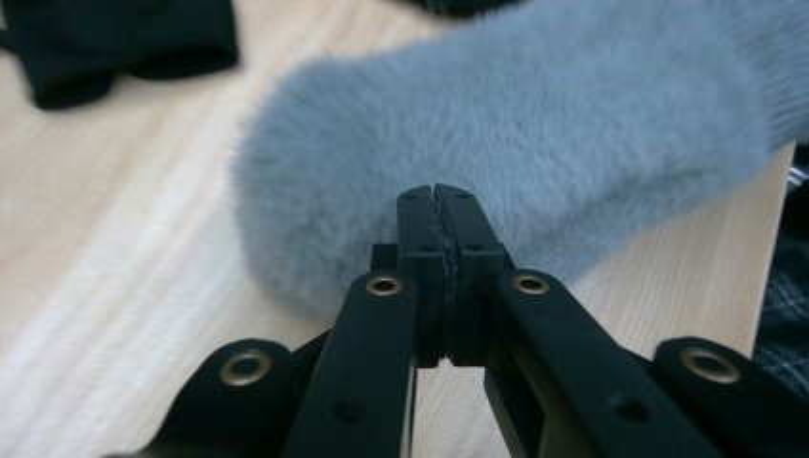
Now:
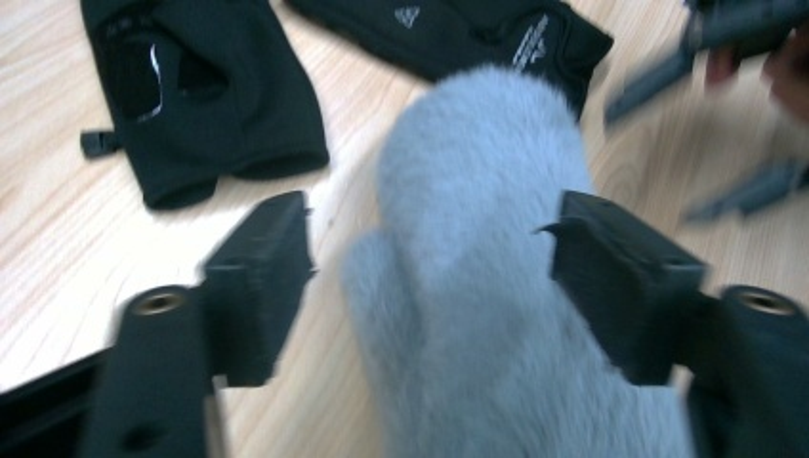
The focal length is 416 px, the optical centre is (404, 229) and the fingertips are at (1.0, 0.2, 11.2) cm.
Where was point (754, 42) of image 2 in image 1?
out of view
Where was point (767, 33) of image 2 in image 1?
out of view
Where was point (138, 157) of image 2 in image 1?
[22, 51]
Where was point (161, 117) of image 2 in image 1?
[54, 11]
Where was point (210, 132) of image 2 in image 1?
[101, 23]
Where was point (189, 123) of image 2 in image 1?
[77, 9]
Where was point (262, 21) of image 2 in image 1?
out of view
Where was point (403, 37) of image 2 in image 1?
out of view
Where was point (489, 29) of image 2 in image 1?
out of view
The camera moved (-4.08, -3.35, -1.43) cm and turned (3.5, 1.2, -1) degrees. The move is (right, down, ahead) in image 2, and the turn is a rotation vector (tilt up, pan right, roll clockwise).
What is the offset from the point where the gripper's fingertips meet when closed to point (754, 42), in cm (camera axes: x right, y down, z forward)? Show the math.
In image 1: out of view, so can't triangulate
Depth ≈ 17.5 cm
Right of the camera ≈ 14.9 cm
Down from the camera ≈ -7.9 cm
Offset = (right, down, depth) - fingertips = (14.9, -7.9, 17.5) - (1.0, 0.2, 11.2) = (13.9, -8.1, 6.3) cm
Between the fingers? no
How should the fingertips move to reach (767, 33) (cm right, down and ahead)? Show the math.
In image 1: out of view, so can't triangulate
Depth ≈ 16.9 cm
Right of the camera ≈ 14.9 cm
Down from the camera ≈ -8.0 cm
Offset = (right, down, depth) - fingertips = (14.9, -8.0, 16.9) - (1.0, 0.2, 11.2) = (13.9, -8.2, 5.7) cm
Between the fingers? no
